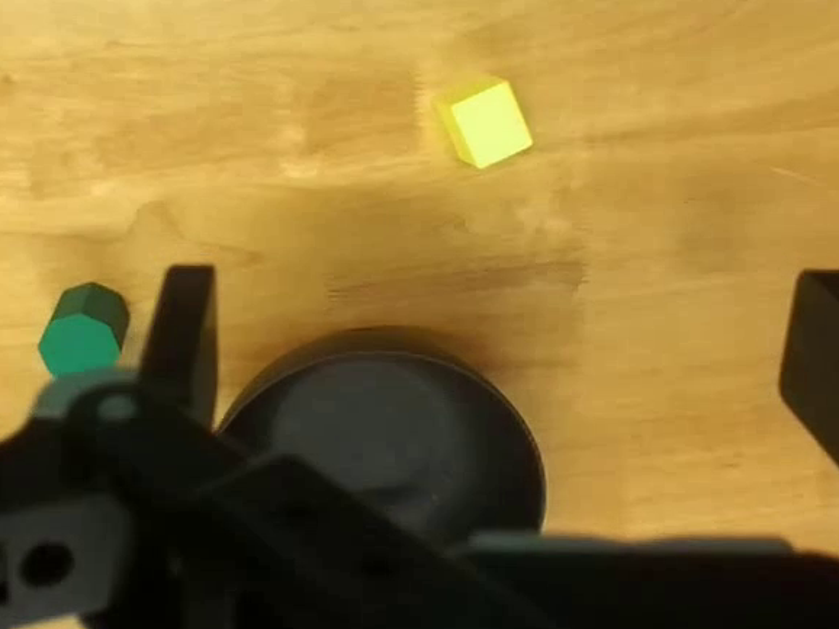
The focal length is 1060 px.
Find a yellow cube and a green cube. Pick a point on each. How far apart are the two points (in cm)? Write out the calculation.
Yellow cube: at (489, 124), depth ≈ 50.2 cm
Green cube: at (83, 331), depth ≈ 51.3 cm
Offset in the image plane ≈ 21.8 cm
Depth offset = 51.3 - 50.2 = 1.1 cm
Distance = √(offset in the image plane² + depth offset²) = √(21.8² + 1.1²) = 21.8 cm
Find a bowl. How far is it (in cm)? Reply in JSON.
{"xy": [410, 437], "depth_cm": 57.6}
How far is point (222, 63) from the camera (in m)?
0.51
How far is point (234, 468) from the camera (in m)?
0.10
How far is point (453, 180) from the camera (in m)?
0.53
